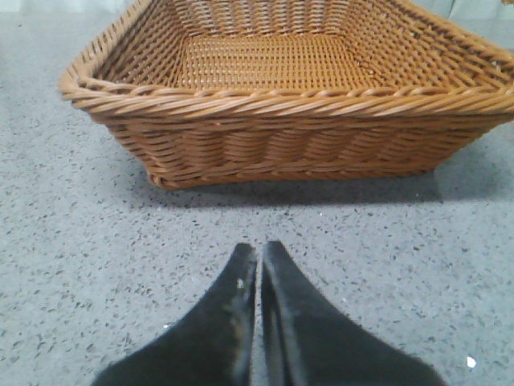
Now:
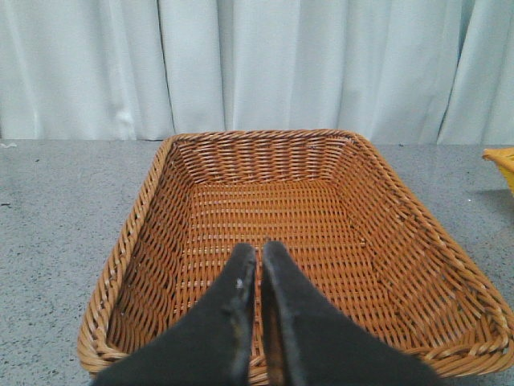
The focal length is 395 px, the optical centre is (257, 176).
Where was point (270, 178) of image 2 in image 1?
[271, 32]
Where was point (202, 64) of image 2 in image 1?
out of view
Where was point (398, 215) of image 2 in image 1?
[413, 33]
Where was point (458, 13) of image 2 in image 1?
out of view
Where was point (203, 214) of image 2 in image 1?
[199, 57]
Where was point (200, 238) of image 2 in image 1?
[196, 73]
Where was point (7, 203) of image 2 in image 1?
out of view
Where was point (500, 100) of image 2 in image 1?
out of view
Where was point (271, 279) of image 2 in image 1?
on the gripper
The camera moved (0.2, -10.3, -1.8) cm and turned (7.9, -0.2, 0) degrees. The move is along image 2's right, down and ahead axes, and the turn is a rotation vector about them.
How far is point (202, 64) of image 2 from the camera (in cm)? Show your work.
In image 1: out of view, so can't triangulate
Estimated depth ≈ 58.6 cm
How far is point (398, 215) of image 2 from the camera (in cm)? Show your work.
In image 1: (413, 33)
Lens distortion: small
Corrected for the turn = (413, 33) rotated by (-7.9, 0.2, 0) degrees = (409, 92)
Disparity in y = 92 - 215 = -123 px
Pixels from centre = 92 - 176 = -84 px
Depth = (focal length × move down - pixels from centre × move ahead) / disparity = (395 × (-10.3) - (-84) × (-1.8)) / (-123) = (-4068.5 - 151.2) / (-123) = -4219.7 / (-123) = 34.3 cm
